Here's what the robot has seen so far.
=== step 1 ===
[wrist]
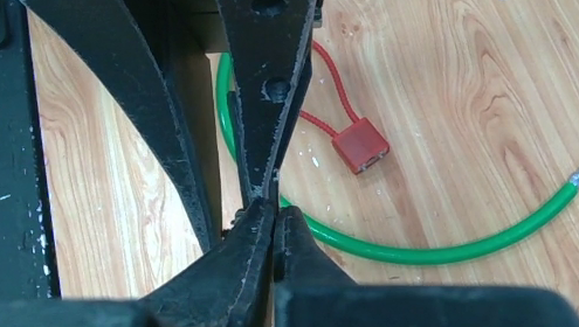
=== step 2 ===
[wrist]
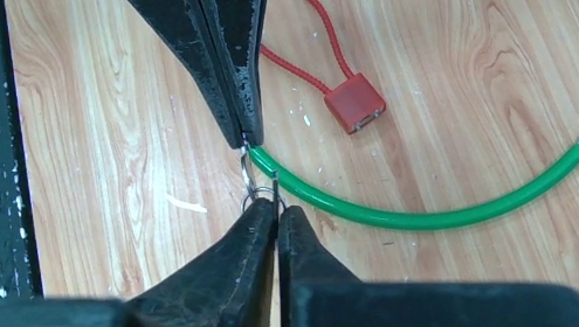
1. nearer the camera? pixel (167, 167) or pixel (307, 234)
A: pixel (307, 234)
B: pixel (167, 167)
A
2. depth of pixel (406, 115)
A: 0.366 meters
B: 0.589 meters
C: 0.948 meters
A
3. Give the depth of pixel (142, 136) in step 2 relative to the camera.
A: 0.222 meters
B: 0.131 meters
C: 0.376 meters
C
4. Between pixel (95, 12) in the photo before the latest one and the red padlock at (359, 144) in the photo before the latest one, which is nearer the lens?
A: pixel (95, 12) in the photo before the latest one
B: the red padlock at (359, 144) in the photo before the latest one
A
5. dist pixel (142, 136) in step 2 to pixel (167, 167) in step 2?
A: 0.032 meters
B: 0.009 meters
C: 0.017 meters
A
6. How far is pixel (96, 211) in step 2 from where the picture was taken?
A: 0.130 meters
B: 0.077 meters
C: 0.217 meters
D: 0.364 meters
D
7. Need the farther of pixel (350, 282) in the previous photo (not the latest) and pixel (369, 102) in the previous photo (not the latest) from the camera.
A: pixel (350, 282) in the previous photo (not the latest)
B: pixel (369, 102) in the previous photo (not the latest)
B
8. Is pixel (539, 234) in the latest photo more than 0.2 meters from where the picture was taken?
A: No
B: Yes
B
